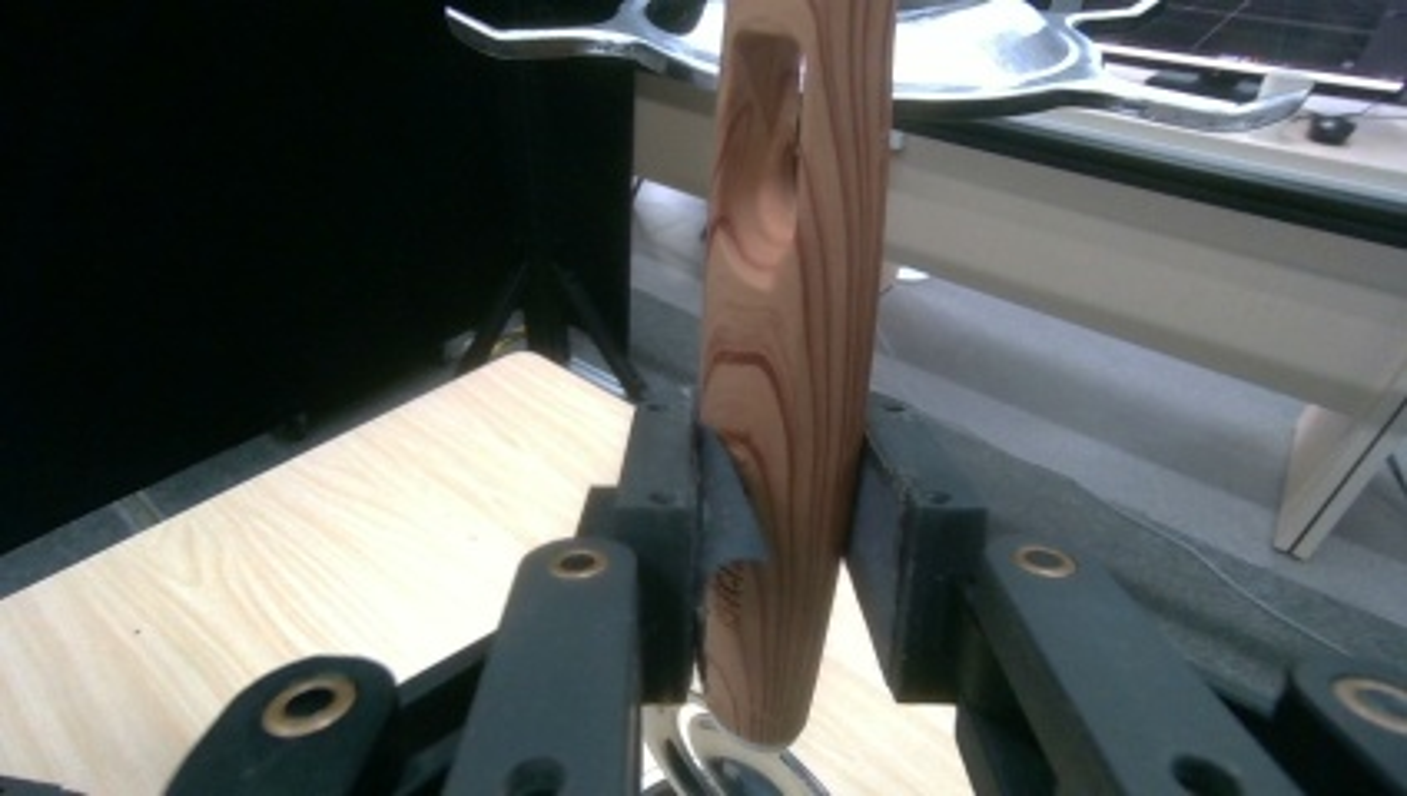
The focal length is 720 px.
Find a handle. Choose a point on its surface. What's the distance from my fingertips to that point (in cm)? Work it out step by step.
Where the fingertips would meet: at (759, 439), depth ~ 11.2 cm
Handle: at (791, 333), depth ~ 8.5 cm
Forward = object depth - fingertip depth = 8.5 - 11.2 = -2.7 cm
Right of the fingertips ~ 0.2 cm
Down from the fingertips ~ -1.4 cm
Distance = sqrt(forward**2 + right**2 + down**2) = sqrt((-2.7)**2 + 0.2**2 + (-1.4)**2) = 3.0 cm
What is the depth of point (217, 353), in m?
1.193
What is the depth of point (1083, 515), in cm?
178.6
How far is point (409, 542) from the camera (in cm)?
52.2
